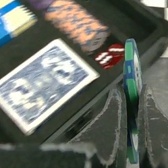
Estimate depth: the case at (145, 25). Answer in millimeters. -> 368
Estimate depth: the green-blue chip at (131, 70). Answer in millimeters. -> 130
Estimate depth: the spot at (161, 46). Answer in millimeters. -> 354
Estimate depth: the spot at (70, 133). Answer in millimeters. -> 305
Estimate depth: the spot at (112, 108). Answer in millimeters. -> 111
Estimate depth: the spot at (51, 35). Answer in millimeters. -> 349
